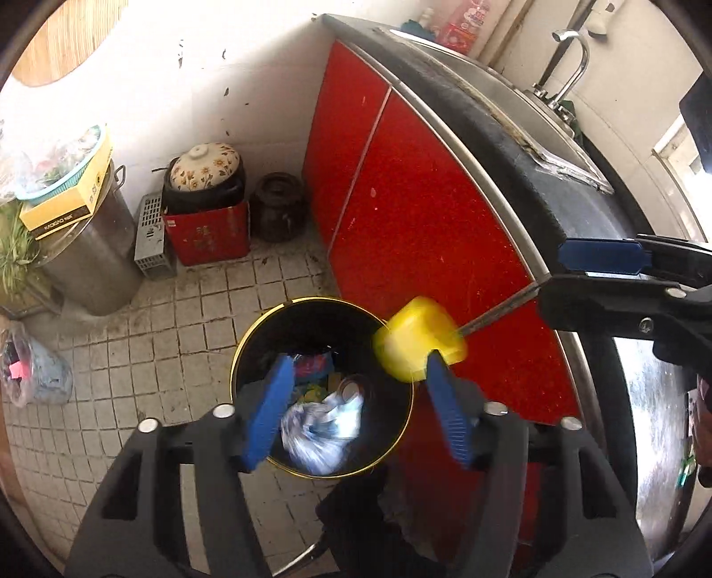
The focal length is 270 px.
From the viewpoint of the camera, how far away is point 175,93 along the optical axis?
1.657 feet

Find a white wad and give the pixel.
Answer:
(321, 427)

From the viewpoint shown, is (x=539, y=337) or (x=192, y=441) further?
(x=539, y=337)

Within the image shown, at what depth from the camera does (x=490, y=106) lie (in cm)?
25.0

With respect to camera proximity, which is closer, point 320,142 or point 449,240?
point 449,240

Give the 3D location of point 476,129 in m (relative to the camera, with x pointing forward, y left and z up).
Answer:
(0.238, -0.129, 0.176)

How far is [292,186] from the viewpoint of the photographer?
897 mm

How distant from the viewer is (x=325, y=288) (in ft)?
3.02

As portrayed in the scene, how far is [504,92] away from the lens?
1.636 feet

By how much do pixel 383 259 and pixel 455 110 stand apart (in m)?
0.33

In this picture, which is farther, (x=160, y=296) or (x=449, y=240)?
(x=160, y=296)

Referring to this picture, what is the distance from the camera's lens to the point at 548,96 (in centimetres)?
45.7

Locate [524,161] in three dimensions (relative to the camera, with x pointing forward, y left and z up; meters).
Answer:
(0.215, -0.168, 0.130)

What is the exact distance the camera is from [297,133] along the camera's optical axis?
83.3cm

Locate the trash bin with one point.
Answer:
(249,351)

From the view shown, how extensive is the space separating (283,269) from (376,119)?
1.935ft

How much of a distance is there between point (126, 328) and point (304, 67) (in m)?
1.01

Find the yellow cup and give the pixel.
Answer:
[418, 340]

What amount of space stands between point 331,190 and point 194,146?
1.653 feet

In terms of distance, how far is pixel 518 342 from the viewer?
27.8 centimetres
